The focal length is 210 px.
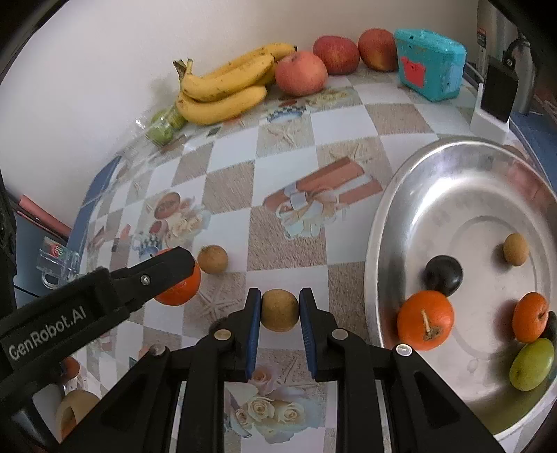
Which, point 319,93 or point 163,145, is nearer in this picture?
point 319,93

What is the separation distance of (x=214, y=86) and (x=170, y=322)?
0.31 m

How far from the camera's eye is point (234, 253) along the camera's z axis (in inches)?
7.33

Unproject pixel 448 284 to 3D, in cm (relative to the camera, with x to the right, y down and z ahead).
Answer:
(10.5, 2.7, 9.8)

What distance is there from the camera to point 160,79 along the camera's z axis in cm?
31.8

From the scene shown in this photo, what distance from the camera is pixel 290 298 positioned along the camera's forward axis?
118 millimetres

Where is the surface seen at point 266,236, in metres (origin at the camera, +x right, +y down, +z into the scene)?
(-0.010, -0.003, 0.181)

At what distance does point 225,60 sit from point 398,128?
1.141 feet

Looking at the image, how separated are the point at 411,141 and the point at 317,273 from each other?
15.9 centimetres

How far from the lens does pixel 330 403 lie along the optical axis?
112mm

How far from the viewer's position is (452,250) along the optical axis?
0.392 feet

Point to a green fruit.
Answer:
[532, 364]

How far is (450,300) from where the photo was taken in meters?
0.11

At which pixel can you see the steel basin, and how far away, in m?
(393, 195), 0.121 m

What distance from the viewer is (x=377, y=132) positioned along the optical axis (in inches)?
7.12

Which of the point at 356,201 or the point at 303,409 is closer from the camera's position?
the point at 303,409

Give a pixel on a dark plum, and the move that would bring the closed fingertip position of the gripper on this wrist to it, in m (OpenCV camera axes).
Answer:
[444, 275], offset (0.101, -0.014, -0.029)

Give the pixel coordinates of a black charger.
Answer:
(499, 94)

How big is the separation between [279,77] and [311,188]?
0.18 metres

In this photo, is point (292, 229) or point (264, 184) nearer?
point (292, 229)

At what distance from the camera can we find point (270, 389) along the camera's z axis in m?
0.13

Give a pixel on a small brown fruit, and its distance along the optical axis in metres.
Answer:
(280, 310), 0.113 metres
